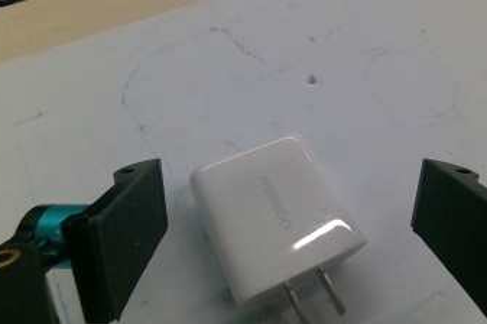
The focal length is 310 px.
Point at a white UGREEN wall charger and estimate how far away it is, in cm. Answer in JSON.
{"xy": [283, 227], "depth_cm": 10.4}
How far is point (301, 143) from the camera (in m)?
0.122
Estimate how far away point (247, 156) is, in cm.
11.7
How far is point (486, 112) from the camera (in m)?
0.163
